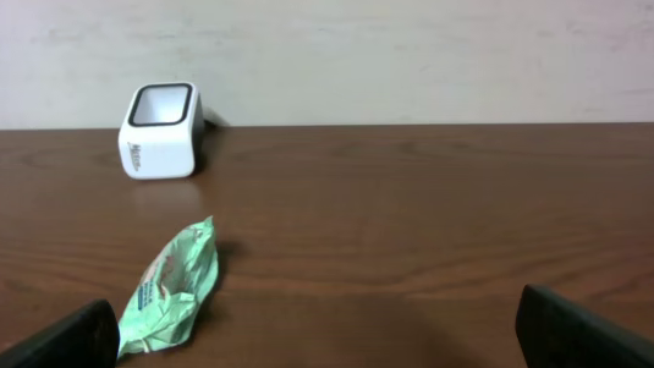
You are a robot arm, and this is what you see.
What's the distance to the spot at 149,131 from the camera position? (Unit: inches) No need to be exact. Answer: 18
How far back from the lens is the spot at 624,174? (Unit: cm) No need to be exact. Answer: 47
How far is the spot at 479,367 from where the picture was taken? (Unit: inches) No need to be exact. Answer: 10
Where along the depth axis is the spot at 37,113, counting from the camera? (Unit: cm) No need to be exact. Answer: 62
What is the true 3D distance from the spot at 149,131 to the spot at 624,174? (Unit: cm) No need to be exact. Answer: 55
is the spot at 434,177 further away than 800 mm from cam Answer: Nope
